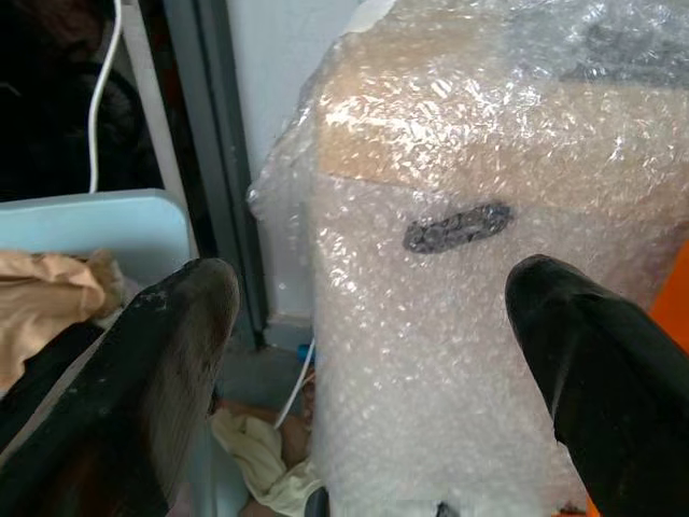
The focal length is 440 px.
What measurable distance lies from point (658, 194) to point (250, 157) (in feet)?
2.508

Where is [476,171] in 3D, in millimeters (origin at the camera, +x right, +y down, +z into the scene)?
(59, -40, 202)

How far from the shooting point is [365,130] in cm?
21.4

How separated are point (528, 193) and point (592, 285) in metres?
0.128

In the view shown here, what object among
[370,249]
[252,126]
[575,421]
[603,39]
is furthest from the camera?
[252,126]

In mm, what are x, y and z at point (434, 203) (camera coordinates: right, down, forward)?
(42, -27, 214)

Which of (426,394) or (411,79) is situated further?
(426,394)

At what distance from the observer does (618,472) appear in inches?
2.57

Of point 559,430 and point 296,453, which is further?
point 296,453

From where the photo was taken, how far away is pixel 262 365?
3.473 ft

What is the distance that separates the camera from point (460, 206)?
0.690ft

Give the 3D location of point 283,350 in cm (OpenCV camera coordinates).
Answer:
(-16.1, 22.7, 108.1)

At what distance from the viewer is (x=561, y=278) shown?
0.281 ft

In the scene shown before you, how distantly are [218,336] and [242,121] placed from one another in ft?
2.607

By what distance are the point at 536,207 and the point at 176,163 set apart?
0.957 metres

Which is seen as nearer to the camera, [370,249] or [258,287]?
[370,249]

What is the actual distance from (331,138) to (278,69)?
0.600m

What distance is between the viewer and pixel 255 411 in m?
0.960

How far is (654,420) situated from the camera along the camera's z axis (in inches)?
2.28

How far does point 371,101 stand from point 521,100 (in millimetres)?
68

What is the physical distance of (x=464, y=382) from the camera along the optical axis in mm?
255

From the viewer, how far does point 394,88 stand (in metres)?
0.205

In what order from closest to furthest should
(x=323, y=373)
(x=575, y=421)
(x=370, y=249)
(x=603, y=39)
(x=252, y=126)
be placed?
(x=575, y=421) → (x=603, y=39) → (x=370, y=249) → (x=323, y=373) → (x=252, y=126)
